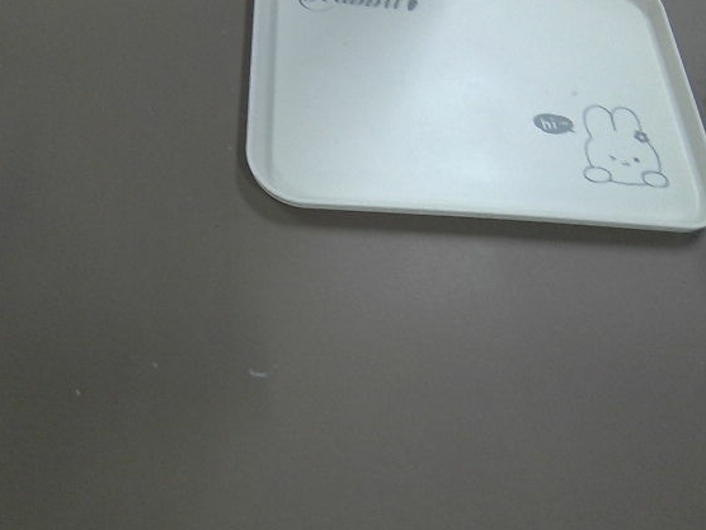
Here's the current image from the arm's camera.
1. How far does the point at [248, 449] lie from the point of view of this shot? Use a full sentence.
From the look of it, the point at [248, 449] is 11.6 inches from the camera.
2. Now determine: the point at [423, 312] or the point at [502, 122], which is farther from the camera? Use a full sentence.
Of the point at [423, 312] and the point at [502, 122], the one sitting further away is the point at [502, 122].
3. Can you tell me which is farther away, the point at [693, 69] or the point at [335, 455]? Use a full sentence.
Given the point at [693, 69] and the point at [335, 455], the farther one from the lens is the point at [693, 69].
